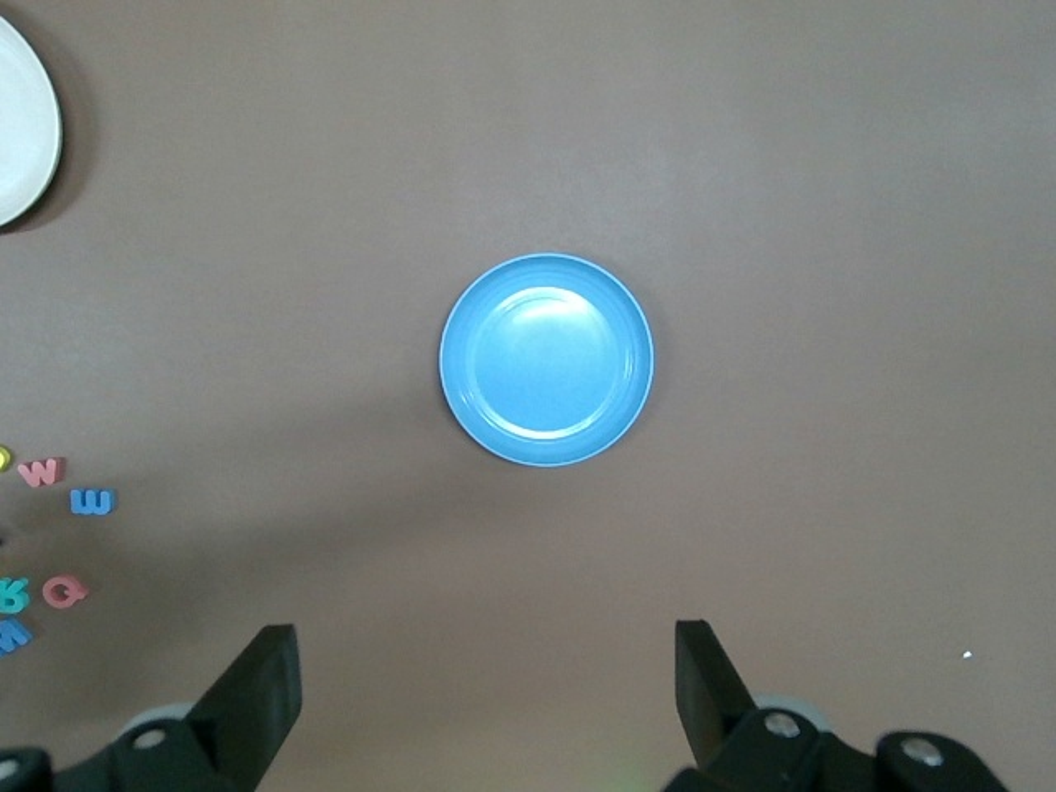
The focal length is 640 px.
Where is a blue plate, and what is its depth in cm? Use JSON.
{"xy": [548, 342], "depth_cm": 60.1}
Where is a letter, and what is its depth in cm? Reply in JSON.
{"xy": [86, 502], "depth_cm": 60.7}
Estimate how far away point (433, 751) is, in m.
0.669
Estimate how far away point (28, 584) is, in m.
0.625
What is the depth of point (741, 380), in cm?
61.9
